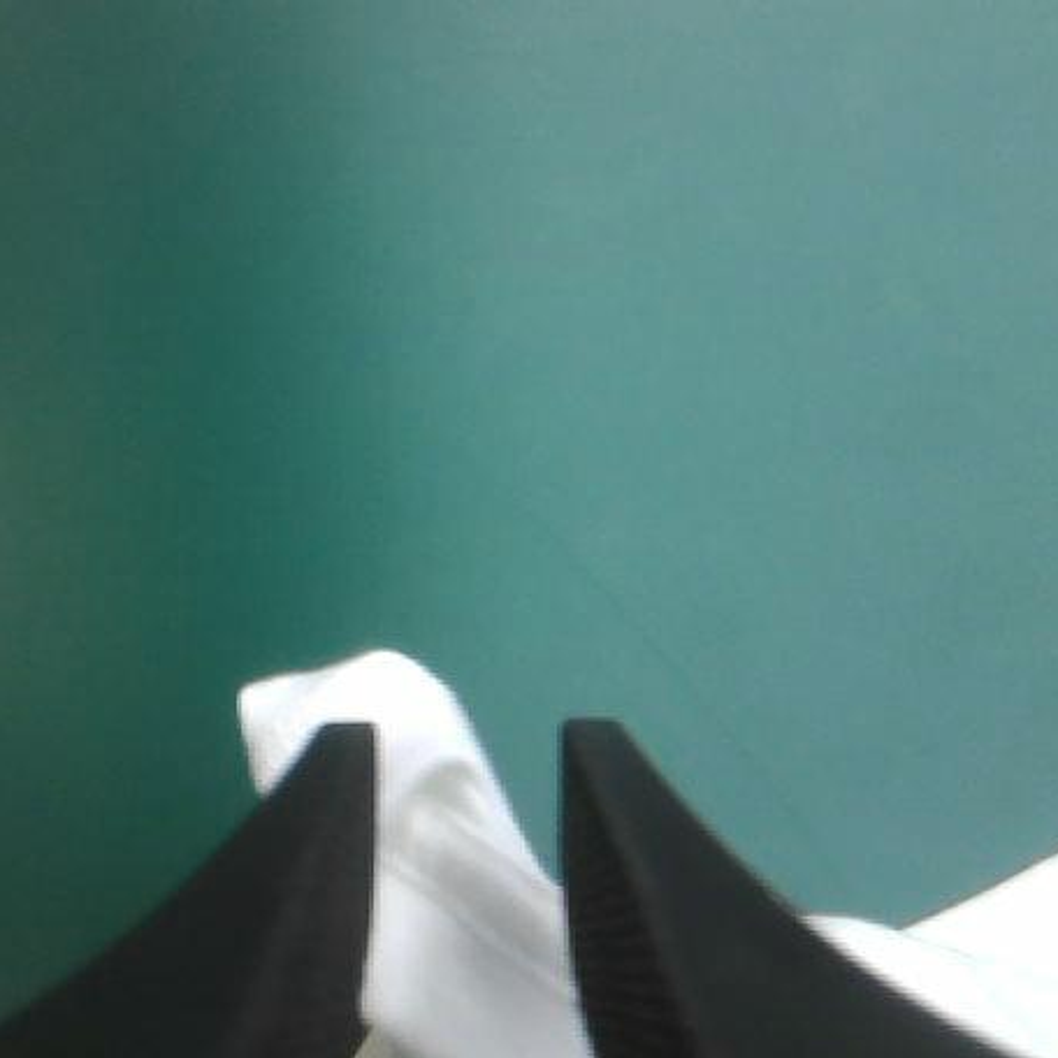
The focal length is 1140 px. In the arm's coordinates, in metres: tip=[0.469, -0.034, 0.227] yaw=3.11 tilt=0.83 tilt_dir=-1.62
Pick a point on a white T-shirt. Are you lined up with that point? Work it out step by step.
White T-shirt: pixel (455, 952)
Spot straight below the gripper: (474, 937)
Gap right in the picture ≈ -0.004 m
Gap up in the picture ≈ -0.003 m
Picture right, in the arm's axes = (cos(yaw), sin(yaw)) = (cos(3.11), sin(3.11)) = (-1.000, 0.032)
Picture up, in the arm's axes = (-sin(yaw), cos(yaw)) = (-0.032, -1.000)
Move = gap right * picture right + gap up * picture up = -0.004 * (-1.000, 0.032) + (-0.003) * (-0.032, -1.000) = (0.004, 0.003) m
New position = tip + move = (0.469, -0.034) + (0.004, 0.003) = (0.473, -0.031) m
Distance to move = sqrt(0.004^2 + 0.003^2) = 0.005 m
Lined up (within 0.02 m)? 0.005 < 0.02, so yes
